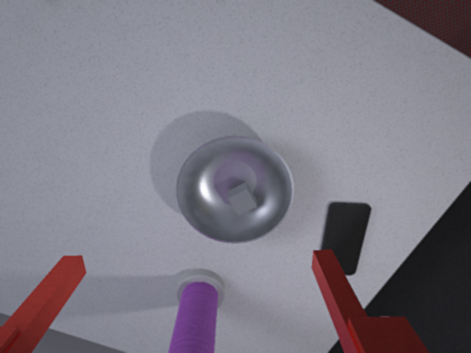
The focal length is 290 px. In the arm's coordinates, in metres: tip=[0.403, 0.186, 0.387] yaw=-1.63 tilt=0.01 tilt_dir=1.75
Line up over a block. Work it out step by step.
Block: pixel (242, 199)
Spot straight below the gripper: (223, 125)
Error right in the picture ≈ 0.027 m
Error up in the picture ≈ -0.105 m
Picture right, in the arm's axes = (cos(yaw), sin(yaw)) = (cos(-1.63), sin(-1.63)) = (-0.059, -0.998)
Picture up, in the arm's axes = (-sin(yaw), cos(yaw)) = (0.998, -0.059)
Move = error right * picture right + error up * picture up = 0.027 * (-0.059, -0.998) + (-0.105) * (0.998, -0.059) = (-0.106, -0.021) m
Target = tip + move = (0.403, 0.186) + (-0.106, -0.021) = (0.297, 0.165) m
Distance to move = sqrt((-0.106)^2 + (-0.021)^2) = 0.108 m
Lined up to begin with (within 0.02 m)? 0.108 >= 0.02, so no
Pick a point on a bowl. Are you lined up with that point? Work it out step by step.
Bowl: pixel (226, 174)
Spot straight below the gripper: (223, 125)
Error right in the picture ≈ 0.003 m
Error up in the picture ≈ -0.076 m
Picture right, in the arm's axes = (cos(yaw), sin(yaw)) = (cos(-1.63), sin(-1.63)) = (-0.059, -0.998)
Picture up, in the arm's axes = (-sin(yaw), cos(yaw)) = (0.998, -0.059)
Move = error right * picture right + error up * picture up = 0.003 * (-0.059, -0.998) + (-0.076) * (0.998, -0.059) = (-0.076, 0.001) m
Target = tip + move = (0.403, 0.186) + (-0.076, 0.001) = (0.327, 0.187) m
Distance to move = sqrt((-0.076)^2 + 0.001^2) = 0.076 m
Lined up (within 0.02 m)? 0.076 >= 0.02, so no
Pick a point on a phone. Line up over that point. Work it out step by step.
Phone: pixel (346, 233)
Spot straight below the gripper: (223, 125)
Error right in the picture ≈ 0.203 m
Error up in the picture ≈ -0.183 m
Picture right, in the arm's axes = (cos(yaw), sin(yaw)) = (cos(-1.63), sin(-1.63)) = (-0.059, -0.998)
Picture up, in the arm's axes = (-sin(yaw), cos(yaw)) = (0.998, -0.059)
Move = error right * picture right + error up * picture up = 0.203 * (-0.059, -0.998) + (-0.183) * (0.998, -0.059) = (-0.195, -0.192) m
Target = tip + move = (0.403, 0.186) + (-0.195, -0.192) = (0.208, -0.006) m
Distance to move = sqrt((-0.195)^2 + (-0.192)^2) = 0.274 m
Lined up to begin with (within 0.02 m)? 0.274 >= 0.02, so no
